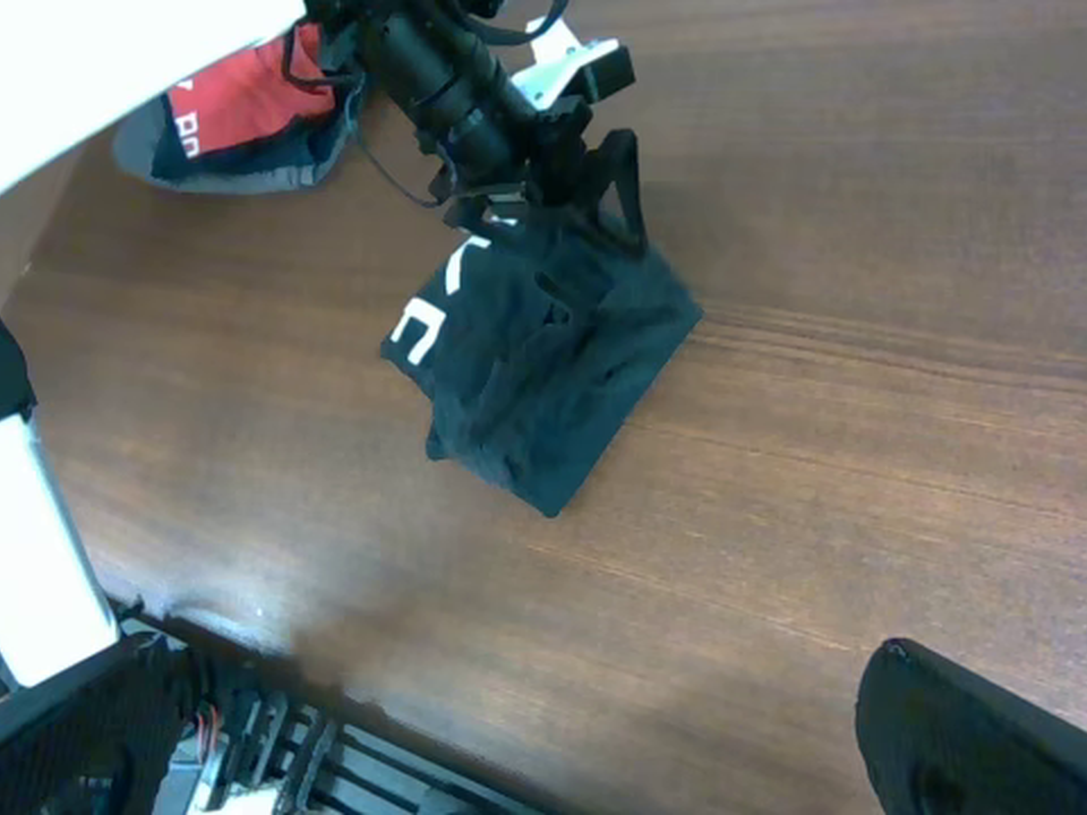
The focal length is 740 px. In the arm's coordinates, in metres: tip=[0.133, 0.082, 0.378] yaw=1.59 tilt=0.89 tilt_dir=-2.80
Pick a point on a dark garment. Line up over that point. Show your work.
Dark garment: pixel (574, 315)
Going straight down, the gripper lands at: (770, 707)
Error right in the image ≈ -0.093 m
Error up in the image ≈ 0.250 m
Image right, in the arm's axes = (cos(yaw), sin(yaw)) = (cos(1.59), sin(1.59)) = (-0.019, 1.000)
Image up, in the arm's axes = (-sin(yaw), cos(yaw)) = (-1.000, -0.019)
Move = error right · image right + error up · image up = -0.093 · (-0.019, 1.000) + 0.250 · (-1.000, -0.019) = (-0.248, -0.098) m
Target = tip + move = (0.133, 0.082) + (-0.248, -0.098) = (-0.115, -0.016) m
Length of the move = √((-0.248)² + (-0.098)²) = 0.267 m
Lined up before moving (within 0.02 m)? 0.267 ≥ 0.02, so no
